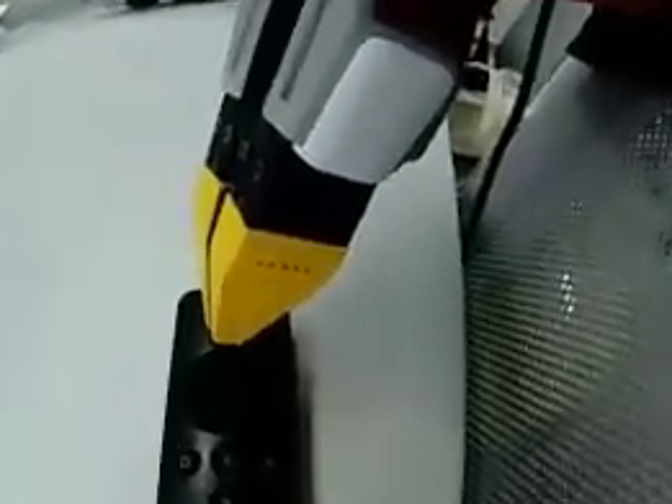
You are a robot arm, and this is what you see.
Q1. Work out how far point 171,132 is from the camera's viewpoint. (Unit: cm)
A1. That's 29.3 cm.

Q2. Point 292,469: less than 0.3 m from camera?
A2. Yes

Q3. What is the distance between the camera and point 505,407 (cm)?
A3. Its depth is about 17.0 cm.

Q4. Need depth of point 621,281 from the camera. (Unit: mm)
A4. It's roughly 149 mm from the lens.

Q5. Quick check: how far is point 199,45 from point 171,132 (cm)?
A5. Estimated: 16.4 cm.

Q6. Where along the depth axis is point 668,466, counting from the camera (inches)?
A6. Estimated at 4.2 in.

